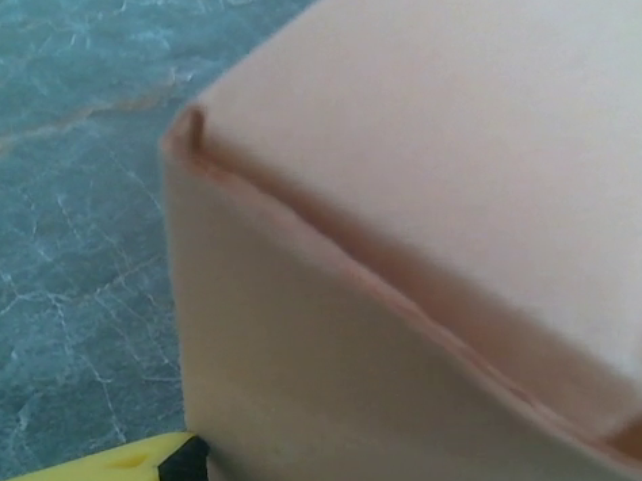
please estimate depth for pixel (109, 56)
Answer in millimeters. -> 178 mm
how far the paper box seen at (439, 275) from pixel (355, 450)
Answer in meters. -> 0.032 m
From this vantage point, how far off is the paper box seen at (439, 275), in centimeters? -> 4.6 cm
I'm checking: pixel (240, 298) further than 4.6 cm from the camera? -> yes
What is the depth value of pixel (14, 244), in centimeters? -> 13.5 cm
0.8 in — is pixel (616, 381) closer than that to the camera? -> no
